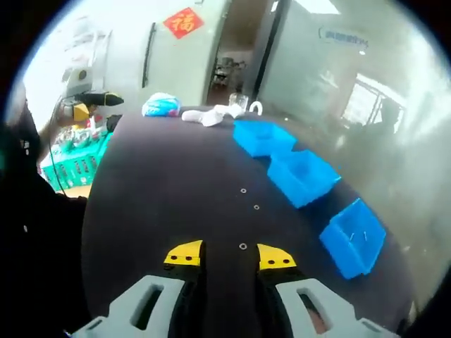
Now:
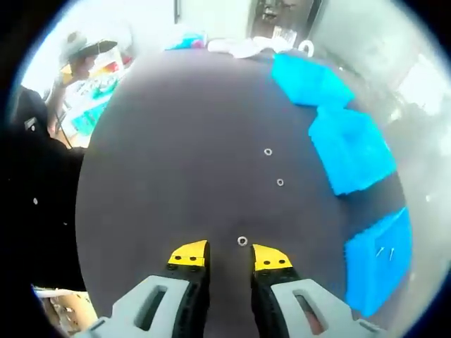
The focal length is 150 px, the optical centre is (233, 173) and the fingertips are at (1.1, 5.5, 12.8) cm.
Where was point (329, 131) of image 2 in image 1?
[282, 168]
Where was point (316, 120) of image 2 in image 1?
[271, 164]
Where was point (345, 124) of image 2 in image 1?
[293, 161]
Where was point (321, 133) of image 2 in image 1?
[276, 171]
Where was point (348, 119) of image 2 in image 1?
[295, 157]
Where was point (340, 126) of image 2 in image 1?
[290, 163]
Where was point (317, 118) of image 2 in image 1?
[271, 163]
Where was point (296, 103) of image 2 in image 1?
[255, 157]
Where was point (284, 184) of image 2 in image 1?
[259, 208]
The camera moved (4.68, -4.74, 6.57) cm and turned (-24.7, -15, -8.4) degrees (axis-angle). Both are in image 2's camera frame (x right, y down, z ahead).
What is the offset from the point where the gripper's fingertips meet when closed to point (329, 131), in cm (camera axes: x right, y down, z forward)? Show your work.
Match in image 1: (282, 168)
Lens distortion: too large to triangulate
Depth by eye ~ 15.7 cm
Right of the camera ~ 12.2 cm
Down from the camera ~ -5.4 cm
Offset = (right, down, depth) - fingertips = (12.2, -5.4, 15.7) - (1.1, 5.5, 12.8) = (11.1, -10.9, 2.9) cm
Between the fingers? no
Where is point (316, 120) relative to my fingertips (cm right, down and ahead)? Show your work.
Match in image 1: (271, 164)
Lens distortion: too large to triangulate
Depth by eye ~ 17.8 cm
Right of the camera ~ 11.7 cm
Down from the camera ~ -7.6 cm
Offset = (right, down, depth) - fingertips = (11.7, -7.6, 17.8) - (1.1, 5.5, 12.8) = (10.6, -13.1, 5.0) cm
Between the fingers? no
